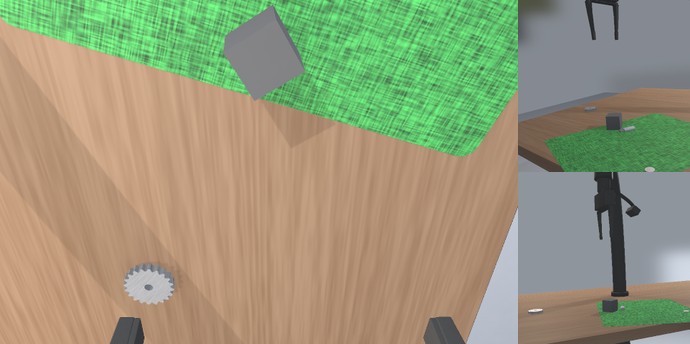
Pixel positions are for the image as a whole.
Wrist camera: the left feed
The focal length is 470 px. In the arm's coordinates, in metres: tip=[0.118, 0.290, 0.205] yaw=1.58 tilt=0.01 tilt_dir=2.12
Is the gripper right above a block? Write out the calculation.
Block: pixel (263, 53)
Going straight down, the gripper lands at: (261, 72)
Error right in the picture ≈ 0.001 m
Error up in the picture ≈ 0.013 m
Picture right, in the arm's axes = (cos(yaw), sin(yaw)) = (cos(1.58), sin(1.58)) = (-0.009, 1.000)
Picture up, in the arm's axes = (-sin(yaw), cos(yaw)) = (-1.000, -0.009)
Move = error right × picture right + error up × picture up = 0.001 × (-0.009, 1.000) + 0.013 × (-1.000, -0.009) = (-0.013, 0.001) m
Goal = tip + move = (0.118, 0.290) + (-0.013, 0.001) = (0.105, 0.291) m
Length of the move = √((-0.013)² + 0.001²) = 0.013 m
Lined up (within 0.02 m)? 0.013 < 0.02, so yes
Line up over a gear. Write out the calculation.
Gear: pixel (149, 283)
Going straight down, the gripper lands at: (261, 72)
Error right in the picture ≈ -0.113 m
Error up in the picture ≈ -0.234 m
Picture right, in the arm's axes = (cos(yaw), sin(yaw)) = (cos(1.58), sin(1.58)) = (-0.009, 1.000)
Picture up, in the arm's axes = (-sin(yaw), cos(yaw)) = (-1.000, -0.009)
Move = error right × picture right + error up × picture up = -0.113 × (-0.009, 1.000) + (-0.234) × (-1.000, -0.009) = (0.235, -0.111) m
Goal = tip + move = (0.118, 0.290) + (0.235, -0.111) = (0.353, 0.179) m
Length of the move = √(0.235² + (-0.111)²) = 0.260 m
Lined up before moving (within 0.02 m)? 0.260 ≥ 0.02, so no
